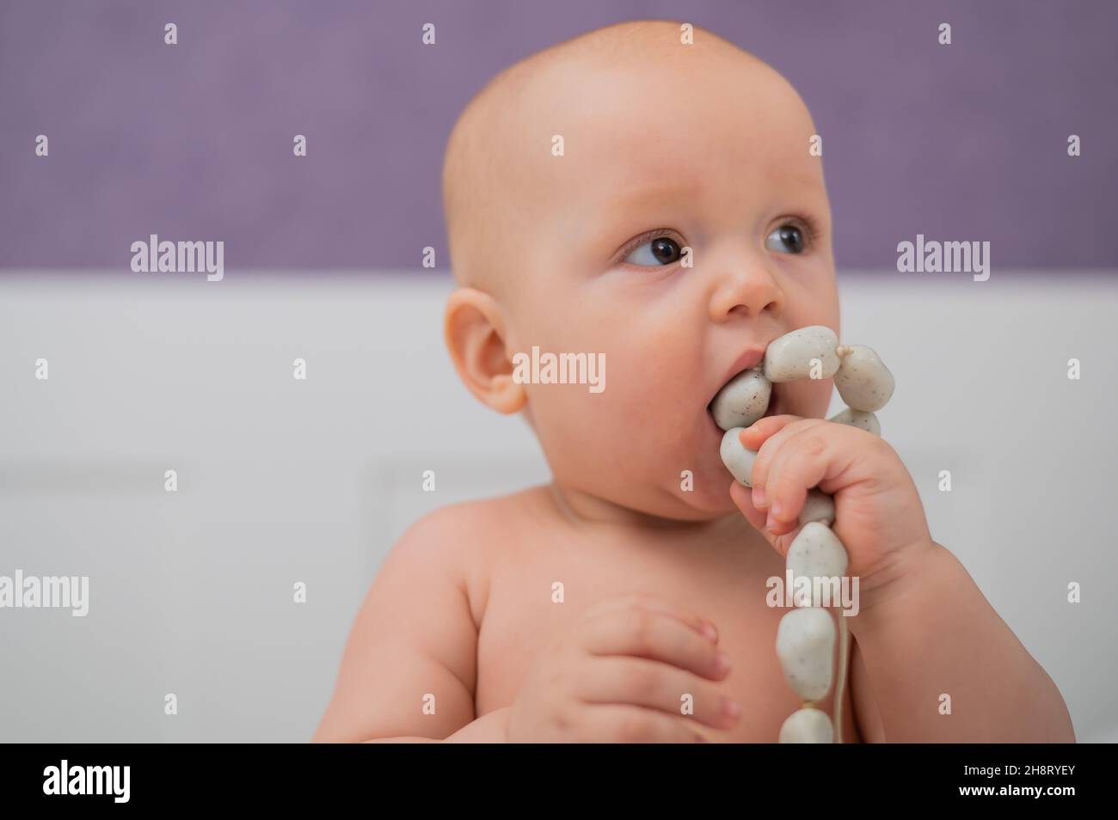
Input: How long do you think the white bead @ [806, 651] is? Round it.
Output: 3 cm
Input: At what distance from the camera does the beaded teething necklace appear? Round it.
Output: 55 cm
Input: The baby width? Round it.
Output: 25 cm
Input: Does the white bead @ [806, 651] surpass 3 cm in width? Reply YES or NO.
Output: NO
Input: Give the depth of the white bead @ [806, 651] relative to the camera. Round it.
Output: 51 cm
